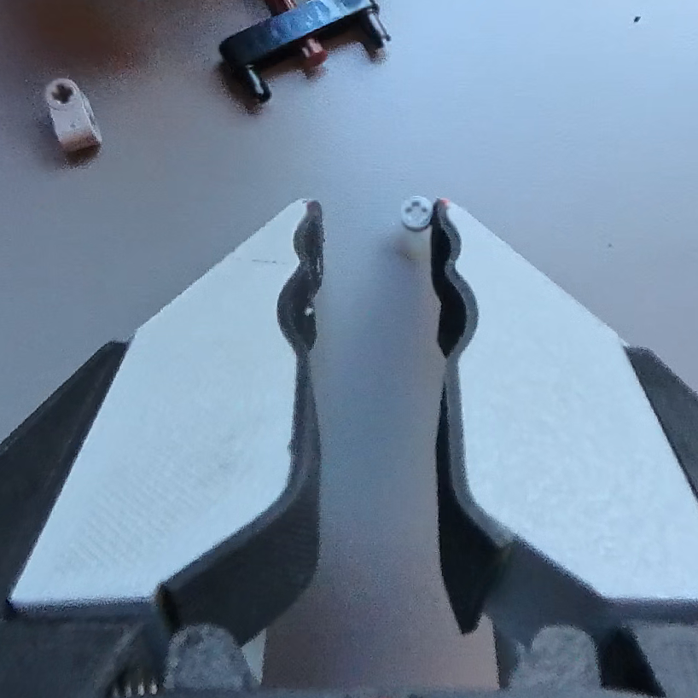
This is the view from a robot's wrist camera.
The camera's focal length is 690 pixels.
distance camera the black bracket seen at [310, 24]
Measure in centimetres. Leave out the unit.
15.5

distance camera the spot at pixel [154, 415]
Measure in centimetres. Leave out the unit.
8.6

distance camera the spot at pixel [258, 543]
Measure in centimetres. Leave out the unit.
7.2

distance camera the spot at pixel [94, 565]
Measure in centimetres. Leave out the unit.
7.0

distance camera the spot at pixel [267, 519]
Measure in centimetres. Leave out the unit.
7.3

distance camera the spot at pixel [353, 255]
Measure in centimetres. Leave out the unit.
15.8

